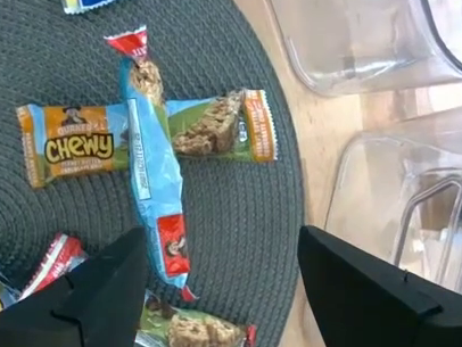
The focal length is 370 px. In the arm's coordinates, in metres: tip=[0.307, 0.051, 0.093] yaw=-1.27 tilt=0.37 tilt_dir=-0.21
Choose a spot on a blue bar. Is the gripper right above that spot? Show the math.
Blue bar: pixel (155, 174)
Where the gripper would land: (182, 211)
Error right in the picture ≈ -0.018 m
Error up in the picture ≈ 0.021 m
Picture right, in the arm's axes = (cos(yaw), sin(yaw)) = (cos(-1.27), sin(-1.27)) = (0.296, -0.955)
Picture up, in the arm's axes = (-sin(yaw), cos(yaw)) = (0.955, 0.296)
Move = error right × picture right + error up × picture up = -0.018 × (0.296, -0.955) + 0.021 × (0.955, 0.296) = (0.015, 0.023) m
Goal = tip + move = (0.307, 0.051) + (0.015, 0.023) = (0.322, 0.074) m
Length of the move = √(0.015² + 0.023²) = 0.027 m
Lined up (within 0.02 m)? 0.027 ≥ 0.02, so no
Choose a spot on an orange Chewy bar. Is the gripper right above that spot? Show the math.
Orange Chewy bar: pixel (80, 146)
Where the gripper would land: (182, 211)
Error right in the picture ≈ -0.054 m
Error up in the picture ≈ 0.036 m
Picture right, in the arm's axes = (cos(yaw), sin(yaw)) = (cos(-1.27), sin(-1.27)) = (0.296, -0.955)
Picture up, in the arm's axes = (-sin(yaw), cos(yaw)) = (0.955, 0.296)
Move = error right × picture right + error up × picture up = -0.054 × (0.296, -0.955) + 0.036 × (0.955, 0.296) = (0.018, 0.062) m
Goal = tip + move = (0.307, 0.051) + (0.018, 0.062) = (0.325, 0.113) m
Length of the move = √(0.018² + 0.062²) = 0.065 m
Lined up (within 0.02 m)? 0.065 ≥ 0.02, so no
